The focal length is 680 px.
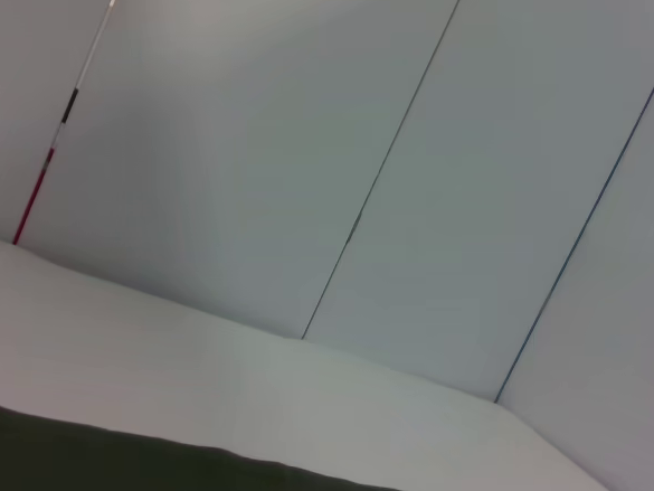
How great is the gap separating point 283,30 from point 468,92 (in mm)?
282

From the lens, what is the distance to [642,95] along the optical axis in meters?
1.06

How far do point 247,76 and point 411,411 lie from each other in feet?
1.52

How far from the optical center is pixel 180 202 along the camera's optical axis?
84.5 cm

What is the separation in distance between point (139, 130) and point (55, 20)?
0.14 meters

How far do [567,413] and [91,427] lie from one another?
76.3 cm

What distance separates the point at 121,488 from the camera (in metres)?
0.41

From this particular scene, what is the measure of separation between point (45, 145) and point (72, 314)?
228 millimetres

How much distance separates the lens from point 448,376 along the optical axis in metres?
1.07

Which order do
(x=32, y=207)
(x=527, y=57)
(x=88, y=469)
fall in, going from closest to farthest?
(x=88, y=469) < (x=32, y=207) < (x=527, y=57)

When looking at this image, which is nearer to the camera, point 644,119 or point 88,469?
point 88,469

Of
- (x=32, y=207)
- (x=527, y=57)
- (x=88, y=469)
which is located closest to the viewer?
(x=88, y=469)

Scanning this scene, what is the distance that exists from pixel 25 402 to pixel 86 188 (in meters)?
0.39

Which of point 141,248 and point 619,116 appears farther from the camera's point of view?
point 619,116

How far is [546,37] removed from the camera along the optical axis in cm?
98.2

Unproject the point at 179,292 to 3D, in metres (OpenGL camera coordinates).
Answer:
(-0.189, -0.060, -0.868)

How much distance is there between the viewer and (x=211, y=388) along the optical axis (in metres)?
0.63

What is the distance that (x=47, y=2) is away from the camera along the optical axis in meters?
0.74

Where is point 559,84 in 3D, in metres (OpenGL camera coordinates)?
(0.338, 0.235, -1.009)

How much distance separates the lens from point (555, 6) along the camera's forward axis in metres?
0.97

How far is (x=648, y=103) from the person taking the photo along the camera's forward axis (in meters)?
1.06

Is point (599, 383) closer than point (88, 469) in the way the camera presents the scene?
No

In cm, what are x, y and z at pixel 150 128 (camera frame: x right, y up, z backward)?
(-21.1, 14.0, -81.2)
